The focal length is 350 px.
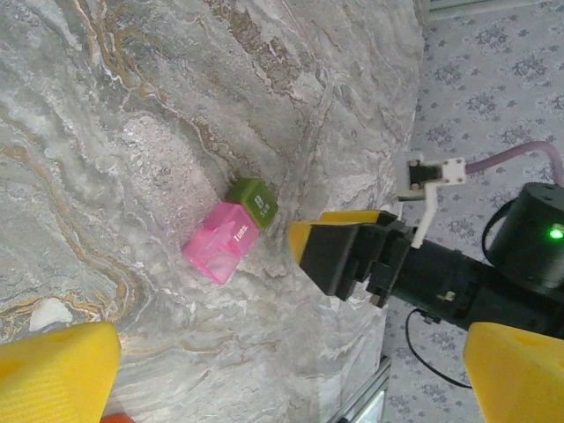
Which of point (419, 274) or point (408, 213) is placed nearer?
point (419, 274)

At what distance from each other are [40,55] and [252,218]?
17.0 cm

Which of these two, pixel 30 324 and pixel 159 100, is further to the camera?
pixel 159 100

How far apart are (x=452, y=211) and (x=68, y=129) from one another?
0.657m

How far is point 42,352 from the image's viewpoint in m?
0.069

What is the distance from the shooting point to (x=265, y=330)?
1.204 feet

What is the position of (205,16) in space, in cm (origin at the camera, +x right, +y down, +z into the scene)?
(-5.8, -14.1, 24.6)

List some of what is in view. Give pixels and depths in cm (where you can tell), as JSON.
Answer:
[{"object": "green light", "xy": [555, 233]}, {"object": "black housing", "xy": [529, 221], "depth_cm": 22.2}]

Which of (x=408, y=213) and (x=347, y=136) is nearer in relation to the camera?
(x=347, y=136)

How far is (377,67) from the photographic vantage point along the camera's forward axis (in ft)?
1.566

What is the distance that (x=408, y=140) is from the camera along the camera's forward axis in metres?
0.623

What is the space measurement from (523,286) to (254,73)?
0.260 meters

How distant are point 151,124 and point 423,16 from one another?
1.847 ft

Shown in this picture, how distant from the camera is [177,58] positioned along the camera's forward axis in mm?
234

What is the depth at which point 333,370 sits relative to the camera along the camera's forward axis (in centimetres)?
52.2

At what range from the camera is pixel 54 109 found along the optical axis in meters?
0.181

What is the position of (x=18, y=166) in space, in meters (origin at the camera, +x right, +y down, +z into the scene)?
(-0.136, -0.023, 0.173)

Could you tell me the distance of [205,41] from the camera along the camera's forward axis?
0.819 ft
